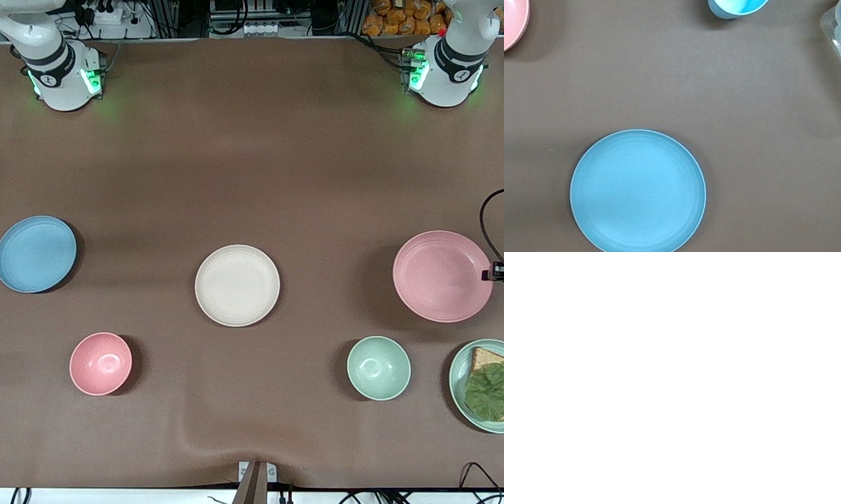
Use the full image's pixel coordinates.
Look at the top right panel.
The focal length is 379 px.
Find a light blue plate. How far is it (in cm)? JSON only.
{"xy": [638, 194], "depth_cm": 57.0}
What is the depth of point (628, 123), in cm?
55.4
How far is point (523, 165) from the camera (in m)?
0.570
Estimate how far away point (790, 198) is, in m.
0.568
